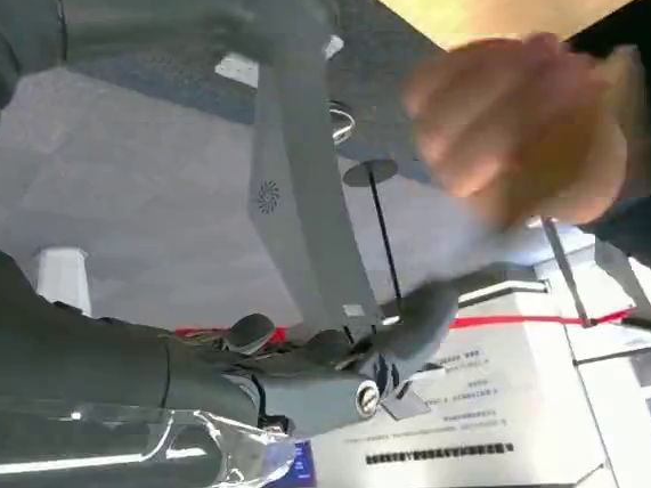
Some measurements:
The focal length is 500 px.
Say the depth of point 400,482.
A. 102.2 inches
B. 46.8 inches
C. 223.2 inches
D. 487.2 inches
C

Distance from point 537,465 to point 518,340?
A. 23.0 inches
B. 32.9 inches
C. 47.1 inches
C

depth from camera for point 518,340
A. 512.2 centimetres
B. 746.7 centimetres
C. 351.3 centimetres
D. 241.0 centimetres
A

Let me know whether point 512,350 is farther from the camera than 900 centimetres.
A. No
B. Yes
A

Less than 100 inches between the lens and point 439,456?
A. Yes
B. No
B

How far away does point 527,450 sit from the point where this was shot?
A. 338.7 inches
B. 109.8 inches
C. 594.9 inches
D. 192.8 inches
D

